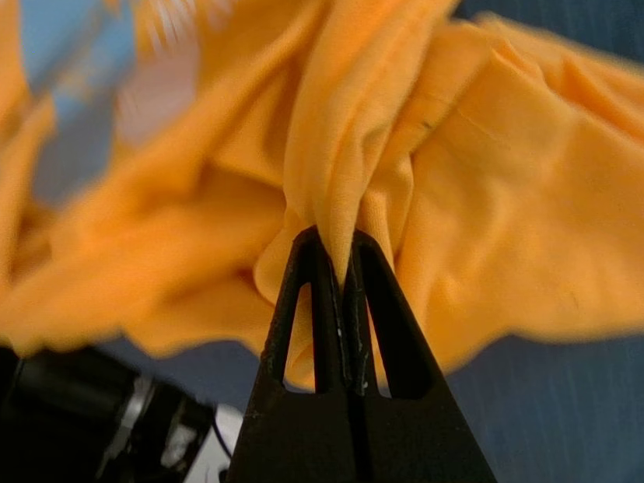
> In the actual world, the point at (508, 77) is how far from the point at (164, 323) in inches?
approximately 4.8 inches
> How far is it from the point at (550, 157) over to the point at (236, 1) in inches?
approximately 3.7 inches
> the point at (484, 161) or the point at (236, 1) nearer to camera
the point at (236, 1)
